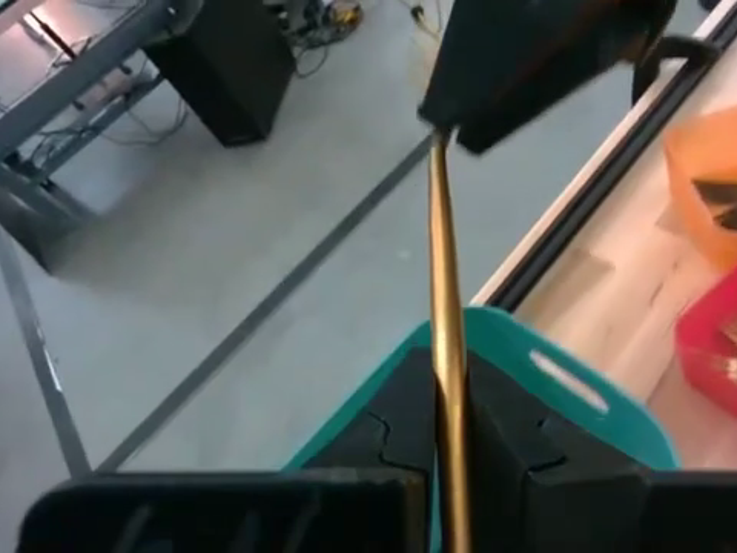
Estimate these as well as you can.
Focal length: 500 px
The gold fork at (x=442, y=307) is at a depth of 0.1 m.
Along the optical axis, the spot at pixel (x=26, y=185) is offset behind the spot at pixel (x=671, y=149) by 2.2 m.
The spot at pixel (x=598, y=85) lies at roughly 1.7 m from the camera.
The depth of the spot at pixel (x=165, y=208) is 2.5 m.
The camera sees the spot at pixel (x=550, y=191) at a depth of 1.6 m.
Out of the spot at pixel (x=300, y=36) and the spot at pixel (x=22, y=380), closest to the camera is the spot at pixel (x=22, y=380).
